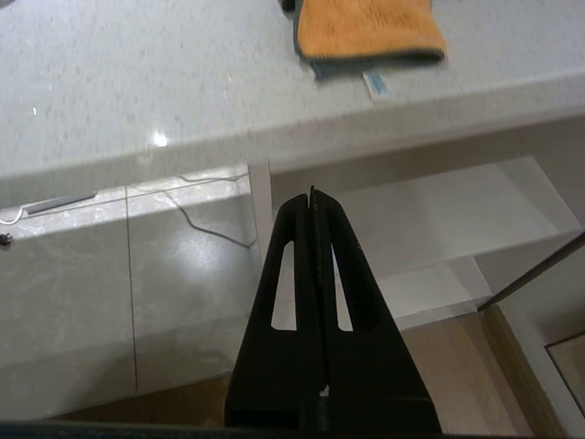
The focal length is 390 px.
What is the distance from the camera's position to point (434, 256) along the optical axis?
66.1 cm

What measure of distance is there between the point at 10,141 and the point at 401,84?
0.29 m

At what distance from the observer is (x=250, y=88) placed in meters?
0.31

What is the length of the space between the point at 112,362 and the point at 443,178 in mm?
914

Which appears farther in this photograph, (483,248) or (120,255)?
(120,255)

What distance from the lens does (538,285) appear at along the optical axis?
0.87 meters

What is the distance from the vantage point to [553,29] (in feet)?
1.15

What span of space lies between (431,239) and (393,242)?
6.5 cm

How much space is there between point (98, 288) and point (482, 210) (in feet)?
3.25

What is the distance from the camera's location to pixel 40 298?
1.08 metres

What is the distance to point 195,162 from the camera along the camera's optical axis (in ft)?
0.95

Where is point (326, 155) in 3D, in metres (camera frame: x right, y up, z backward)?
(0.028, 0.052, -0.327)

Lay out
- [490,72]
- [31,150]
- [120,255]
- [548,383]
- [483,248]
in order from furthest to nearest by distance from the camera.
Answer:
1. [120,255]
2. [548,383]
3. [483,248]
4. [490,72]
5. [31,150]

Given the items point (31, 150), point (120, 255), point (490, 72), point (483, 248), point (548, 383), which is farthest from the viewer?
point (120, 255)

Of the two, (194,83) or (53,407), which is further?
(53,407)

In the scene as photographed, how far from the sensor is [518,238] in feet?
2.23

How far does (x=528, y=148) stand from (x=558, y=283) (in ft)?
0.95

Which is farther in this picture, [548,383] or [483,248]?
[548,383]

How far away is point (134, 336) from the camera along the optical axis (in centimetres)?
103.8

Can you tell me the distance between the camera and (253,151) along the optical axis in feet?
0.98

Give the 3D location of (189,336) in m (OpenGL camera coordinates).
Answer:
(-0.276, -0.316, -1.043)

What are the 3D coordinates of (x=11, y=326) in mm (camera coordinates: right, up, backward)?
(-768, -293, -1040)

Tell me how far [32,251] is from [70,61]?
1.04 m
